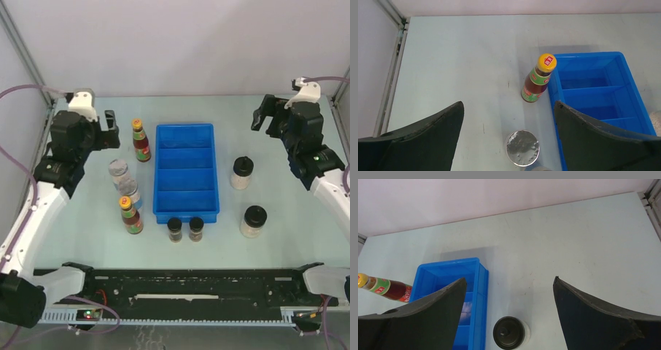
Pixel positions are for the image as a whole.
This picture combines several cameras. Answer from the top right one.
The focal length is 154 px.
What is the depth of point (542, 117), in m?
0.42
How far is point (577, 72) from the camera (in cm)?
46.8
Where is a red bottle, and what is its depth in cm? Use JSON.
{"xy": [539, 79], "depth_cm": 30.0}
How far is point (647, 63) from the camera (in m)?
0.50
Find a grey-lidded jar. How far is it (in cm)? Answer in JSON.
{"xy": [522, 147], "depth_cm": 25.0}
